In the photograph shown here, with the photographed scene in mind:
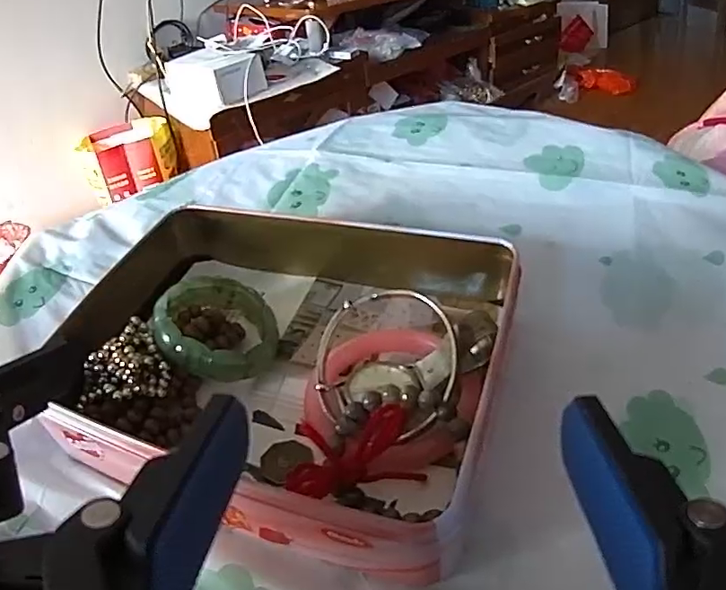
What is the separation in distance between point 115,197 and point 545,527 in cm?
133.7

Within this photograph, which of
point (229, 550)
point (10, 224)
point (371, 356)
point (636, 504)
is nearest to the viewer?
point (636, 504)

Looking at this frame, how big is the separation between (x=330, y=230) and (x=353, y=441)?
117 millimetres

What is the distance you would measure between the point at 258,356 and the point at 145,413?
61 mm

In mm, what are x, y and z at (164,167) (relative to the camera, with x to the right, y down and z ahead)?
(-506, -315, 1304)

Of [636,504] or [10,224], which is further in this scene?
[10,224]

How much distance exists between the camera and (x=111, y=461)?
20.9 cm

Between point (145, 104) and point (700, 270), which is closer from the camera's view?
point (700, 270)

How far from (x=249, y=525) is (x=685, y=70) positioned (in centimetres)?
300.6

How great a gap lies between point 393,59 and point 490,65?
0.446 meters

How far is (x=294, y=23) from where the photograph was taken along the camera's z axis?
1.236m

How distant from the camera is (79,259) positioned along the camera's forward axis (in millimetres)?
348

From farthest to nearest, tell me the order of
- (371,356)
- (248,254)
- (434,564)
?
(248,254), (371,356), (434,564)

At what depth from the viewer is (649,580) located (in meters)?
0.065

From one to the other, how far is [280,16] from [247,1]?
0.524ft

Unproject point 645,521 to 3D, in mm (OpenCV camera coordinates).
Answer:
(43, 36, 72)

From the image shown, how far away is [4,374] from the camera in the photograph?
14.2 cm

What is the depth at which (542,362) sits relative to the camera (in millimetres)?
254

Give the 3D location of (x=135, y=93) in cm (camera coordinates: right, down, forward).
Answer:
(-63.3, -54.1, 135.1)

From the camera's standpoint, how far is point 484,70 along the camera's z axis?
1.677m

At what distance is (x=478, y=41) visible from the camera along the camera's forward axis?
5.188 ft

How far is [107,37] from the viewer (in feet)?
4.137

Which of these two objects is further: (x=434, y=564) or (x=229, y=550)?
(x=229, y=550)
